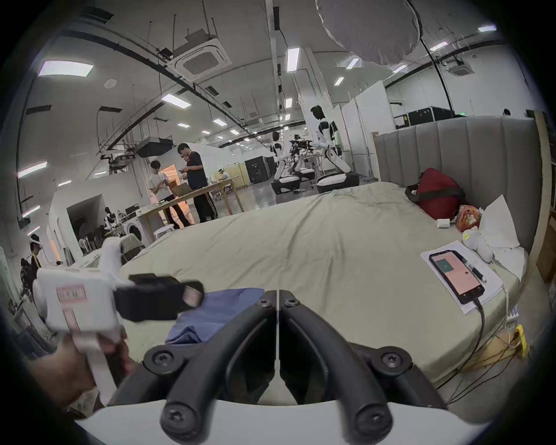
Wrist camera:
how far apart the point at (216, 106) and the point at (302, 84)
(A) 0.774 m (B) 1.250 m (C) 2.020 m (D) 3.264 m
D
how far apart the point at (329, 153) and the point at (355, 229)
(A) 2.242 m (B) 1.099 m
A
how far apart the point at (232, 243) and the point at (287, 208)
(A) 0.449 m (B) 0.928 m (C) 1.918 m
A
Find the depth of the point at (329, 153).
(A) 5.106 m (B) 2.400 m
B
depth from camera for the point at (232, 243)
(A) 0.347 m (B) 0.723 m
B
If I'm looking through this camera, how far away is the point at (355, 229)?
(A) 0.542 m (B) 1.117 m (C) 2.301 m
A
